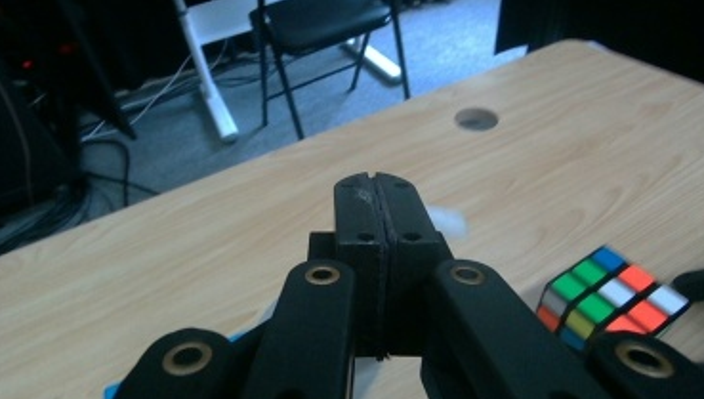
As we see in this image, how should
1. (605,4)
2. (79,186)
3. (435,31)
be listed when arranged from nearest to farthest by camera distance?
(605,4), (79,186), (435,31)

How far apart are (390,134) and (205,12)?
1.430 meters

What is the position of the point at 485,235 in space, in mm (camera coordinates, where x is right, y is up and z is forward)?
(117, -32, 370)

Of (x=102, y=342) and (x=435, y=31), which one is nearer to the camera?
(x=102, y=342)

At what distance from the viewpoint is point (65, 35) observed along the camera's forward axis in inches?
49.07

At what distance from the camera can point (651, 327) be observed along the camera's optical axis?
0.803 feet

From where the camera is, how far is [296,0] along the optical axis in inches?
52.42

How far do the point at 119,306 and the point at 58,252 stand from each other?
0.371ft

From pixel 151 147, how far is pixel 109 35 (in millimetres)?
576

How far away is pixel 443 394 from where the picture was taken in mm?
73

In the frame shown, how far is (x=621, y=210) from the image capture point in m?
0.377

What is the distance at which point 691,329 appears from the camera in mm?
296

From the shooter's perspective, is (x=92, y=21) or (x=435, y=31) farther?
(x=435, y=31)

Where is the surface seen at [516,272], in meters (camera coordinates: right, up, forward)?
(0.132, -0.058, 0.340)

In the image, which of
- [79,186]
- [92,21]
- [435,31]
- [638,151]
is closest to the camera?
[638,151]

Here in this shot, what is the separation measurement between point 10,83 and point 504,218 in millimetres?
1338

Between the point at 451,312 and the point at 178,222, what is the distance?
399mm

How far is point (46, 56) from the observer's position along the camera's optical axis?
1.418m

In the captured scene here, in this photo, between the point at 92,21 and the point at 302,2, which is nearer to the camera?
the point at 302,2

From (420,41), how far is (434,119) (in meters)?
1.671

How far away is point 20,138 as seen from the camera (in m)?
1.137

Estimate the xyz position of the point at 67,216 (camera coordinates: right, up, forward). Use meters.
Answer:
(-0.943, -0.057, 1.322)

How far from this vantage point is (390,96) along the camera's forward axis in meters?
1.671
